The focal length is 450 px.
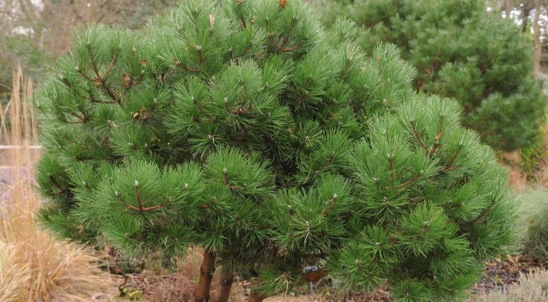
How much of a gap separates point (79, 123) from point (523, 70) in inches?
217

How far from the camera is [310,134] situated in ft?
6.60

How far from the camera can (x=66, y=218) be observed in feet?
7.97

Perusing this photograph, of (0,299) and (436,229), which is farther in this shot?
(0,299)

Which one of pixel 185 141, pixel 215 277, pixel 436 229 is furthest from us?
pixel 215 277

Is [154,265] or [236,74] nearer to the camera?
[236,74]

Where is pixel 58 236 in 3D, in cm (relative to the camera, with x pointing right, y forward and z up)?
(-116, 243, -46)

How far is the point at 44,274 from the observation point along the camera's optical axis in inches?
138

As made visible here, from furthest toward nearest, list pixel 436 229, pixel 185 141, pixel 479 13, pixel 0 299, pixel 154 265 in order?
pixel 479 13 → pixel 154 265 → pixel 0 299 → pixel 185 141 → pixel 436 229

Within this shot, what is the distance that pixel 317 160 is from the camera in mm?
1939

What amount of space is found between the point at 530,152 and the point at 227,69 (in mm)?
7113

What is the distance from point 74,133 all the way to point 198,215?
937 millimetres

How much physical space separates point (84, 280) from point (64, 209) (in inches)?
59.9

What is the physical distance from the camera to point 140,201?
1625mm

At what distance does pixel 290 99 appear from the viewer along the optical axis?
207 centimetres

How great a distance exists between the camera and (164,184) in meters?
1.67

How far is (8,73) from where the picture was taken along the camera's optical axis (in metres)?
9.77

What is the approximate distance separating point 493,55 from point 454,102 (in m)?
4.32

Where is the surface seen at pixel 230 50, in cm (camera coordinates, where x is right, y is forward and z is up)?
(-19, 198, 44)

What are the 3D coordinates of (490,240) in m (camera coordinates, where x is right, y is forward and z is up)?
(0.95, 2.00, -0.39)

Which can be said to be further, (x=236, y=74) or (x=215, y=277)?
(x=215, y=277)

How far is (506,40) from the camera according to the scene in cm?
579

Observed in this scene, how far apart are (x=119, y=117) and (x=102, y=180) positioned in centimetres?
29
